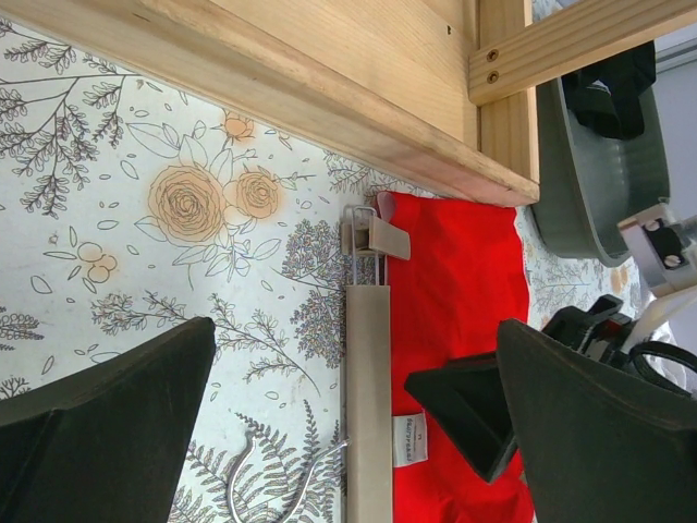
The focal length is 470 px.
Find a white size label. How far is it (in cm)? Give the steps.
Pixel: (410, 429)
Opposite edges: (410, 415), (410, 464)
Span in pixels = 464 - 415 = 49 px
Actual span ≈ 3.1 cm
Distance from the camera = focal length × actual span / span in pixels = 470 × 3.1 / 49 = 29.7 cm
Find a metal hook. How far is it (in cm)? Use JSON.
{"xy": [249, 436], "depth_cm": 24.2}
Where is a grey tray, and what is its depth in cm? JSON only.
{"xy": [602, 173], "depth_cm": 65.5}
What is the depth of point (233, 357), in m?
0.240
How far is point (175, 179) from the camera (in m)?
0.228
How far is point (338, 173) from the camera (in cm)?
30.5
